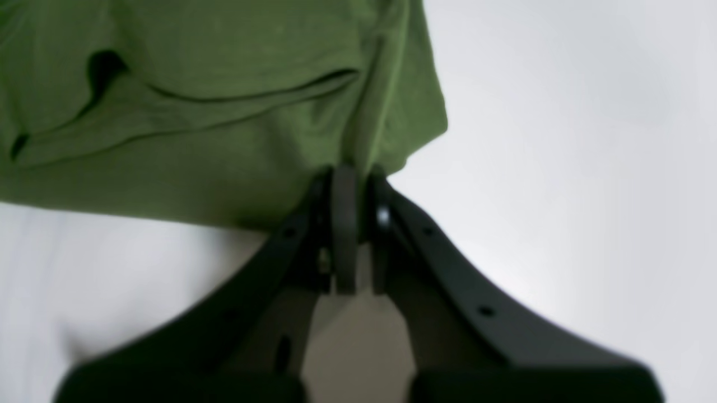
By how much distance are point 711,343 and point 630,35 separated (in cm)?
16.8

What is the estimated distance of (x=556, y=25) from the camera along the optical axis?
171 mm

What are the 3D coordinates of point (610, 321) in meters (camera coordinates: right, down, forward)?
(0.127, 0.060, 0.154)

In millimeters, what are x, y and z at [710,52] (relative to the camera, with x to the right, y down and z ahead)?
(197, -84, 167)

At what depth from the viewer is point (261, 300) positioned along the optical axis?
61mm

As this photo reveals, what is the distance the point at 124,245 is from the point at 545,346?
18.2 centimetres

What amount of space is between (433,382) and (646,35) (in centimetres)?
23.0

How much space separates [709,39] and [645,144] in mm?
76

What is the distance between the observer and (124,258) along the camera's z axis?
154mm

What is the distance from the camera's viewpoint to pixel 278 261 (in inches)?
2.86

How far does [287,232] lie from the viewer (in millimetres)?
85

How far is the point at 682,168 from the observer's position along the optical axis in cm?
16.0

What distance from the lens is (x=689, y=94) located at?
16.4 cm

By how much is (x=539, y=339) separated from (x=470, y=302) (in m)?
0.013

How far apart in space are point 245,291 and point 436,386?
42mm

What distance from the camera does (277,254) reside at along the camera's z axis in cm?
7.5

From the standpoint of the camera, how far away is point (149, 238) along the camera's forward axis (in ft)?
0.504

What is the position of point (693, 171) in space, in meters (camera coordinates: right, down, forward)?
(0.177, -0.016, 0.160)
